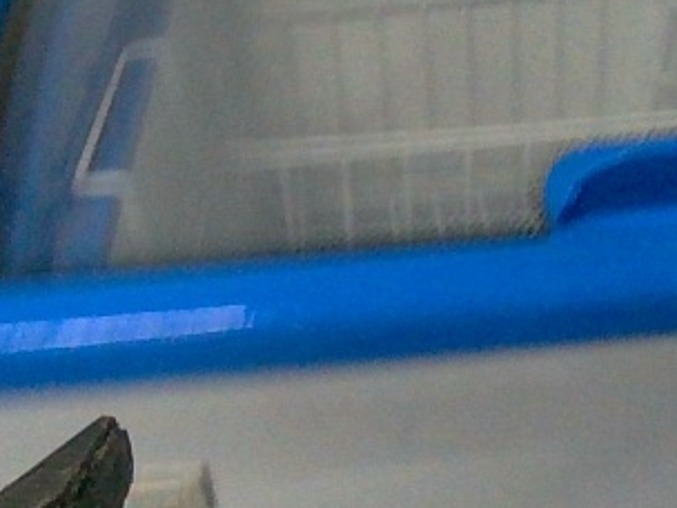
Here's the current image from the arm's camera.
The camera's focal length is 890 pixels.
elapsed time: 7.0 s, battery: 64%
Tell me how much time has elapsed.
The elapsed time is 7.0 s.

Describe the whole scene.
A blurry close-up shows what looks like a chest freezer with a bright blue rim and a clear top, through which white wire baskets can be seen. The front below the rim is plain and pale grey. A dark gripper tip pokes in at the lower left, next to a small beige object.

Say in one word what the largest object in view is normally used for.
Cooling

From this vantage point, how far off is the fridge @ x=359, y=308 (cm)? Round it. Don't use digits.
twenty-seven centimetres

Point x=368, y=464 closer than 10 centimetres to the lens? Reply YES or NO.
NO

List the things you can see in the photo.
Blue-rimmed freezer, white wire baskets, dark gripper tip, small beige object

